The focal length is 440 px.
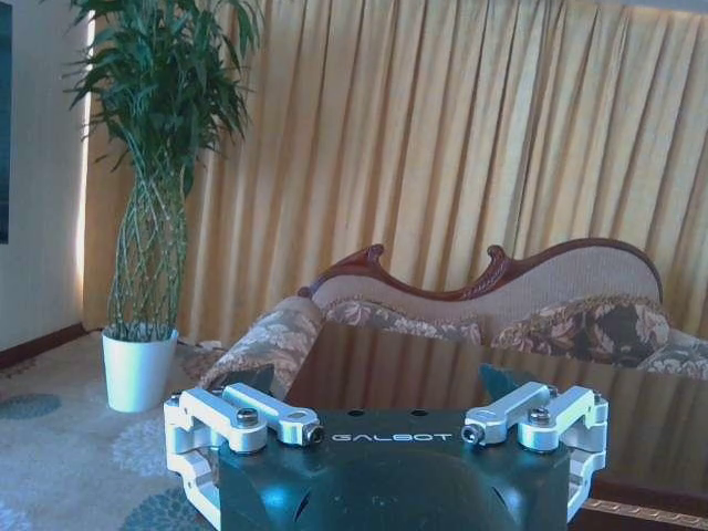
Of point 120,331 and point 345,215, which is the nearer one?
point 120,331

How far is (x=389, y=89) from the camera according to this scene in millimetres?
2478

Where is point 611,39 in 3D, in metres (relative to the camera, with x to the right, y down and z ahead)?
(1.431, -1.298, 2.421)

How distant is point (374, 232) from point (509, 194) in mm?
802

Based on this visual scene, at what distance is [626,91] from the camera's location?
2.449m

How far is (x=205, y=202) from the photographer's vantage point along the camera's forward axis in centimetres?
258.6

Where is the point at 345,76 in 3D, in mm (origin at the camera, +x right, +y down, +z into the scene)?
(-57, -1108, 2479)

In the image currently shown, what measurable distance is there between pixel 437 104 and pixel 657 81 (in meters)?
1.242

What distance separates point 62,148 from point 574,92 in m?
2.889

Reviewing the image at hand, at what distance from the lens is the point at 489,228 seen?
251.6cm

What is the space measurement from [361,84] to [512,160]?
37.99 inches

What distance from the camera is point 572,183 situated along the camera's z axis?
253.2 centimetres

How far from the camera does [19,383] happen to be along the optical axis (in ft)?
6.836

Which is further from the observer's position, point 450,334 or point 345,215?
point 345,215

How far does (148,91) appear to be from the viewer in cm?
169.6

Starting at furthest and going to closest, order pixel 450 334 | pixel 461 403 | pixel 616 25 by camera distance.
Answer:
pixel 616 25 > pixel 450 334 > pixel 461 403

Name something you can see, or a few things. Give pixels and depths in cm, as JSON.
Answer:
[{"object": "table", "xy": [420, 366], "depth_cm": 73.7}]

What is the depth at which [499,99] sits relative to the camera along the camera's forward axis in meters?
2.433
